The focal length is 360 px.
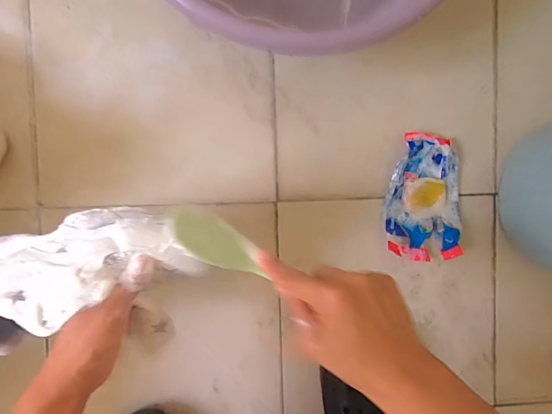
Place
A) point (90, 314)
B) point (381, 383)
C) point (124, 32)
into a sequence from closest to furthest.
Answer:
point (381, 383)
point (90, 314)
point (124, 32)

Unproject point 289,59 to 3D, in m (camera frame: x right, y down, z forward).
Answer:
(0.017, -0.193, 0.474)

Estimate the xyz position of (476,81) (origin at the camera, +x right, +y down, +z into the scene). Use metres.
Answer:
(0.271, -0.170, 0.493)

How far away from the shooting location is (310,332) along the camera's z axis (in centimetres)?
27.3

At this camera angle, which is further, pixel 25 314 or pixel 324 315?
pixel 25 314

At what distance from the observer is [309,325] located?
274 mm

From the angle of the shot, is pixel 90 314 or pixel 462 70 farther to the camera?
pixel 462 70

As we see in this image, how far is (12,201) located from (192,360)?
1.010 ft

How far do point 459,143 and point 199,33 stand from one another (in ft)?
1.225

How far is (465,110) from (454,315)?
282mm

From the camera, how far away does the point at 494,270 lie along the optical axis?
1.673 feet

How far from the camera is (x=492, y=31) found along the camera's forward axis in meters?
0.488

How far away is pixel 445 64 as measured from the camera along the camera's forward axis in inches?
19.04

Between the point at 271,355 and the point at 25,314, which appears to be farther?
the point at 271,355

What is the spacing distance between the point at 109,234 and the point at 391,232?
0.342 meters

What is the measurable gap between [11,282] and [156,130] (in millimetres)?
234

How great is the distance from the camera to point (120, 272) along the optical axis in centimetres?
30.7

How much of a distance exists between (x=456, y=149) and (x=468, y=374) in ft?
1.029

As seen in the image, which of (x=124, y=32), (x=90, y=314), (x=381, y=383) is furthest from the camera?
(x=124, y=32)

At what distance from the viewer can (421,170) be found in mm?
490

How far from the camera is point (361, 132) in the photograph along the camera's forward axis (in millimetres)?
479

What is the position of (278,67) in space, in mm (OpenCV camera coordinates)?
(3, -182, 475)

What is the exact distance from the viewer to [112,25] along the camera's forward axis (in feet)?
1.495
